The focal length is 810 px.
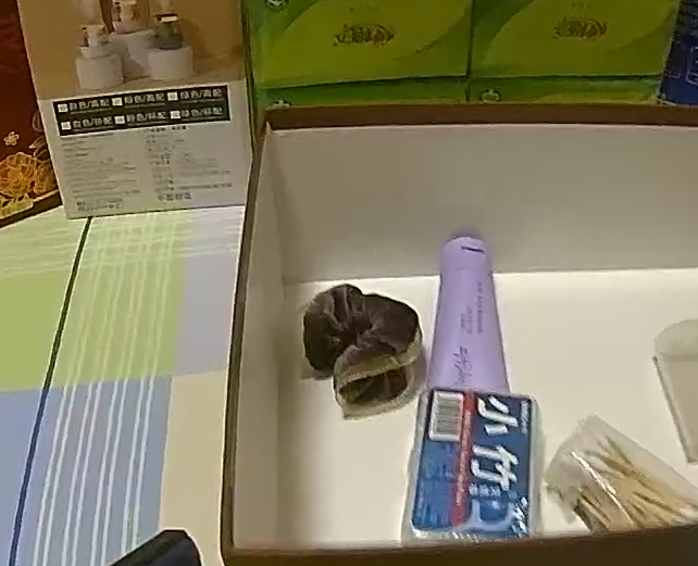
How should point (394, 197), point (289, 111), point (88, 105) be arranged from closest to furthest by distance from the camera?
point (289, 111) → point (394, 197) → point (88, 105)

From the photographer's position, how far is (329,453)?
380mm

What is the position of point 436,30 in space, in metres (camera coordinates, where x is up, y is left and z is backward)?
(0.149, -0.049, -0.460)

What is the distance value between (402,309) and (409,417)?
5.4 centimetres

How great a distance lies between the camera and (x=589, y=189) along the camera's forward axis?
425 mm

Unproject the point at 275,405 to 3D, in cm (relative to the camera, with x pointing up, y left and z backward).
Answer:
(-5.5, 3.4, -36.2)

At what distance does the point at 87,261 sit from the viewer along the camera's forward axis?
0.489 metres

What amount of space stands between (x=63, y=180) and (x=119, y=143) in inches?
1.90

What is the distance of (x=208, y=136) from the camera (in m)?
0.489

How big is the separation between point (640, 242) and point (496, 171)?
0.345 feet

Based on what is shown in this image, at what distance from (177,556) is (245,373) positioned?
0.524ft

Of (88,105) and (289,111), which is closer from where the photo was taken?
(289,111)

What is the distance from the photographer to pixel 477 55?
474mm

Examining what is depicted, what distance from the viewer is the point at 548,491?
35.7cm

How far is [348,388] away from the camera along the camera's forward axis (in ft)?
1.282

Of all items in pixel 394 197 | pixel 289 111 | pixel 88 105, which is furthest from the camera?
pixel 88 105

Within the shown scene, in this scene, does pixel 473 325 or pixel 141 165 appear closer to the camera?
pixel 473 325

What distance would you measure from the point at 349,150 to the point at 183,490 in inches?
7.31

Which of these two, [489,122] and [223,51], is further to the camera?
[223,51]

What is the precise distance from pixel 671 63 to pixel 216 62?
0.302 meters

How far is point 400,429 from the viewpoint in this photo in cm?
38.9

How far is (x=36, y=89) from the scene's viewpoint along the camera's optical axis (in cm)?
45.5

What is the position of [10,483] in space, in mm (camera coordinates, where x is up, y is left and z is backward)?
(-96, 171, -370)
